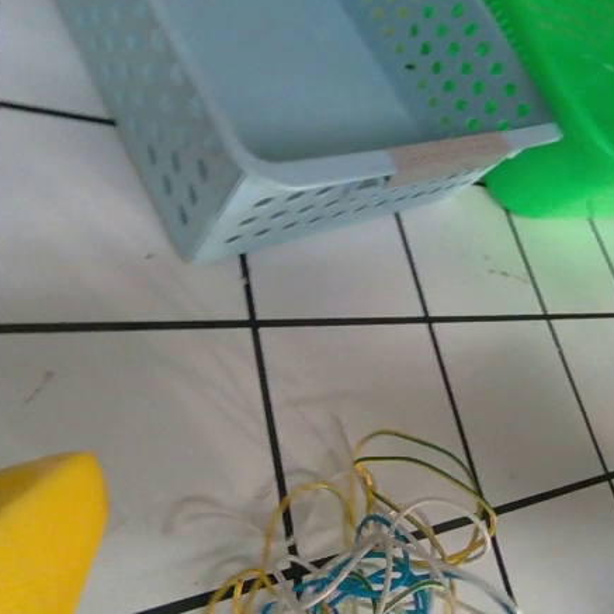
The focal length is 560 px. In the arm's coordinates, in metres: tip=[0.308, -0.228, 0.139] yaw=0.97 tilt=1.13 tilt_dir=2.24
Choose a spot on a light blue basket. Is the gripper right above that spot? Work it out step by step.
Light blue basket: pixel (298, 87)
Spot straight below the gripper: (169, 561)
Gap right in the picture ≈ 0.022 m
Gap up in the picture ≈ 0.251 m
Picture right, in the arm's axes = (cos(yaw), sin(yaw)) = (cos(0.97), sin(0.97)) = (0.565, 0.825)
Picture up, in the arm's axes = (-sin(yaw), cos(yaw)) = (-0.825, 0.565)
Move = gap right * picture right + gap up * picture up = 0.022 * (0.565, 0.825) + 0.251 * (-0.825, 0.565) = (-0.195, 0.160) m
Target = tip + move = (0.308, -0.228) + (-0.195, 0.160) = (0.113, -0.068) m
Length of the move = sqrt((-0.195)^2 + 0.160^2) = 0.252 m
Lined up (within 0.02 m)? 0.252 >= 0.02, so no
